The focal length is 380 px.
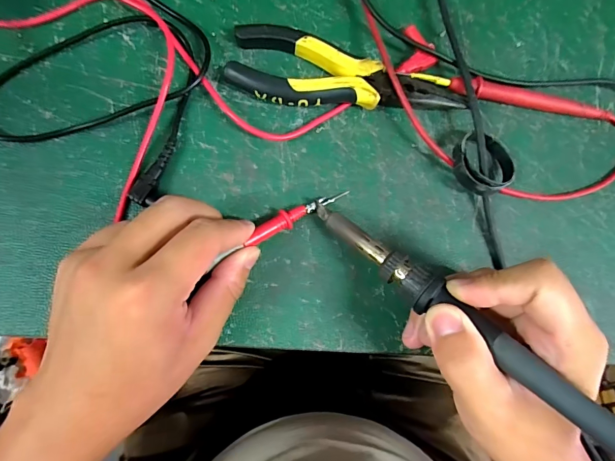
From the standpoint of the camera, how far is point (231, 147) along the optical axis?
244mm

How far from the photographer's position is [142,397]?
175 millimetres

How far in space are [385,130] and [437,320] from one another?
0.134m

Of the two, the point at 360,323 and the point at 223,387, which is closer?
the point at 360,323

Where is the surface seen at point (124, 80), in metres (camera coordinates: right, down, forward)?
(-0.117, -0.096, 0.243)

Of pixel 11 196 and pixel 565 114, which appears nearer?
pixel 11 196

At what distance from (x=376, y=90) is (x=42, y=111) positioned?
0.683 feet

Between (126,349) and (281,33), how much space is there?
0.669ft

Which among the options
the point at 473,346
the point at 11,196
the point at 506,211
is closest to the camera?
the point at 473,346

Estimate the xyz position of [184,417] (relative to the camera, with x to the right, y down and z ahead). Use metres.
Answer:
(-0.123, 0.187, 0.377)

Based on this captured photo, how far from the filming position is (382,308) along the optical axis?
242mm

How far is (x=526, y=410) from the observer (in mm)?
178

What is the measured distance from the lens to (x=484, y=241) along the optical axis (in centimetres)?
25.5

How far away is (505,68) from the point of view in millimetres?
274

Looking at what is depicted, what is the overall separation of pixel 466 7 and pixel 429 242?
176mm

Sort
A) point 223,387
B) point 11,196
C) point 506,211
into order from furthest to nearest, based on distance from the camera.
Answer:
point 223,387 > point 506,211 > point 11,196

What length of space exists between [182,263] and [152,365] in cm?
4.8

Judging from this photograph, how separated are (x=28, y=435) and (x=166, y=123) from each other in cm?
18.2

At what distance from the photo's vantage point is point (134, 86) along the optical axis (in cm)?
24.3

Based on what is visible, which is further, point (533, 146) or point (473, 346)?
point (533, 146)

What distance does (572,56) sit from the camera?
11.09 inches

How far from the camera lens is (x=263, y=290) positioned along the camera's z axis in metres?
0.234

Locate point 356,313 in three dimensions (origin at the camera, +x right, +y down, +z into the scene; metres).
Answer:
(0.031, 0.053, 0.239)
